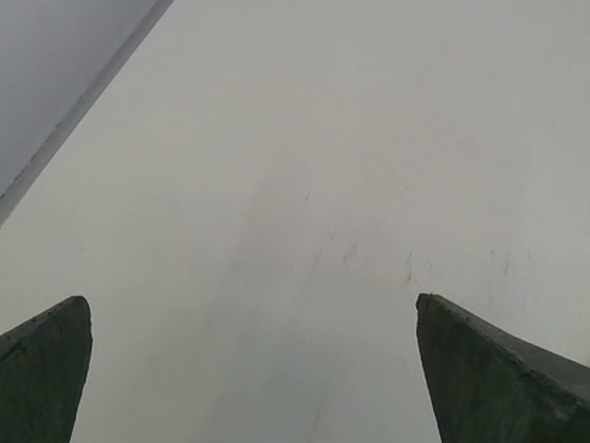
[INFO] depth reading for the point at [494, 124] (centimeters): 35
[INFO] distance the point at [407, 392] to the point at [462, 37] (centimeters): 27
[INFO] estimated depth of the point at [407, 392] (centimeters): 24
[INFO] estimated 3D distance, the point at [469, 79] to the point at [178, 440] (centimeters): 29
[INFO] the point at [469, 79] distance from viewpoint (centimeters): 38
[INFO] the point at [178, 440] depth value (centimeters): 24
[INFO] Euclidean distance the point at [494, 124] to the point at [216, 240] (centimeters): 18
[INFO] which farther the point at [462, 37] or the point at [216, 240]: point at [462, 37]
